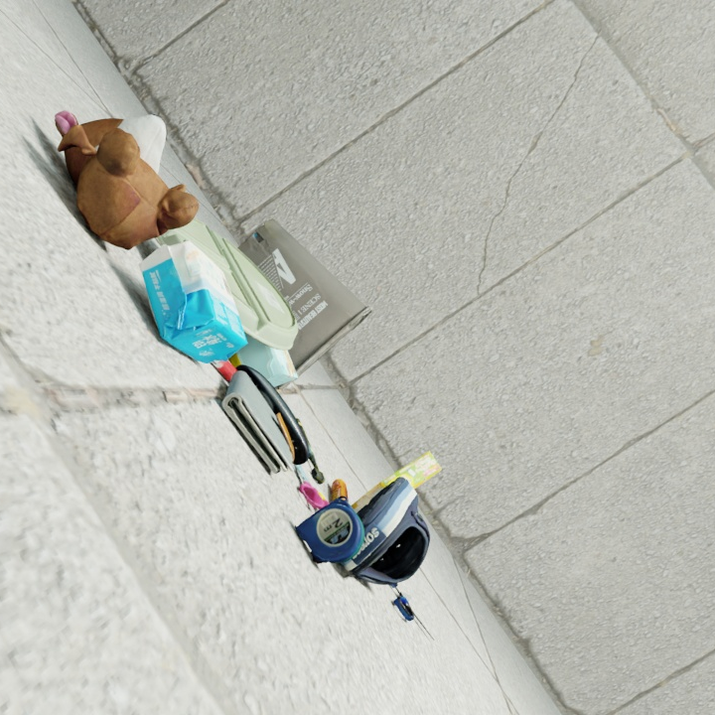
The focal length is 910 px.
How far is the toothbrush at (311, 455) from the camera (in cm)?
126.6
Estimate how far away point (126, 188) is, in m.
0.854
